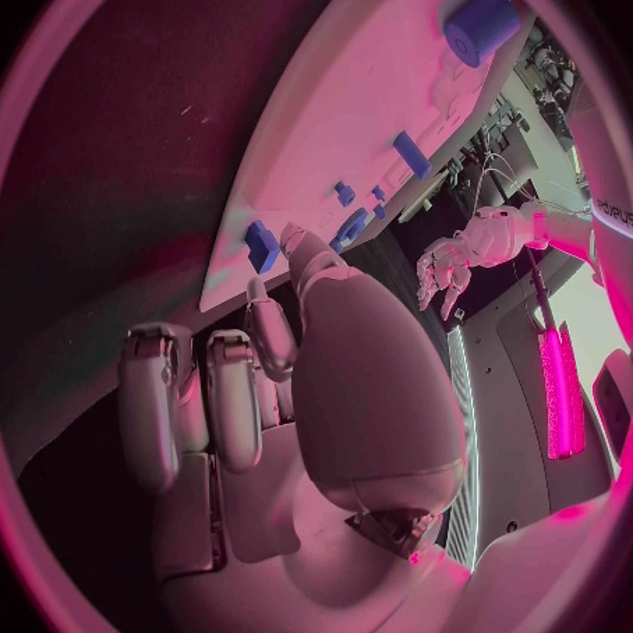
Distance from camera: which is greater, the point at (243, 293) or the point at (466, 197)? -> point at (466, 197)
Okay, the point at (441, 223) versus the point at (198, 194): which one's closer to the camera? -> point at (198, 194)
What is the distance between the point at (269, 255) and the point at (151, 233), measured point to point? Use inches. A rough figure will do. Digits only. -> 3
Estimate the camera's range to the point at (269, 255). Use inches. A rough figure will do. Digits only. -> 5
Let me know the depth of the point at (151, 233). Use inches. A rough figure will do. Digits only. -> 3
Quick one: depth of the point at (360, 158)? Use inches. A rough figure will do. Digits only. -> 5
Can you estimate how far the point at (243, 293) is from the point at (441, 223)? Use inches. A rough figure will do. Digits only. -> 106
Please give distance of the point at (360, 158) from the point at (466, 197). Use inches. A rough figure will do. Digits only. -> 109
